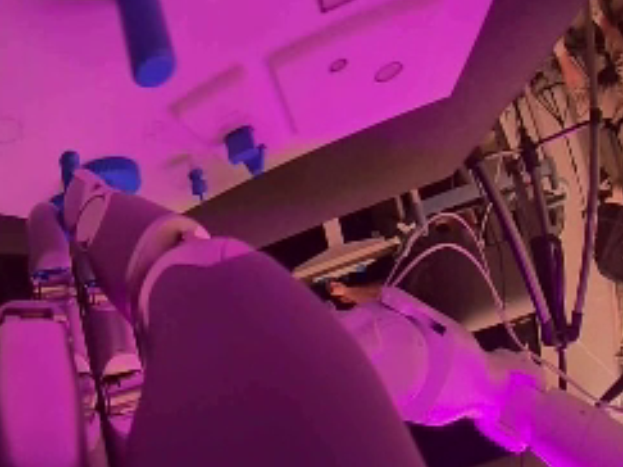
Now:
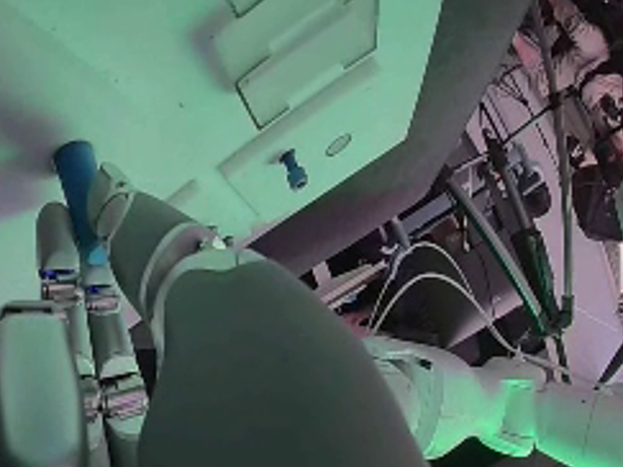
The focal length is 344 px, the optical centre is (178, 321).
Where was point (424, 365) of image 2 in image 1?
[436, 329]
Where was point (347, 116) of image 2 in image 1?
[402, 43]
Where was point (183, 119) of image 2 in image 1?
out of view
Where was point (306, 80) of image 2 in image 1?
out of view
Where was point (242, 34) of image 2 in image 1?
out of view
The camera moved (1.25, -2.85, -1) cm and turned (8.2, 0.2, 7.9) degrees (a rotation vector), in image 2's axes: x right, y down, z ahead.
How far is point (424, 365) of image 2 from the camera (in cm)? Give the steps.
In image 1: (436, 329)
Lens distortion: too large to triangulate
Estimated depth ≈ 33.0 cm
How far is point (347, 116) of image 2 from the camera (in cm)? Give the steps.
In image 1: (402, 43)
Lens distortion: too large to triangulate
Estimated depth ≈ 19.8 cm
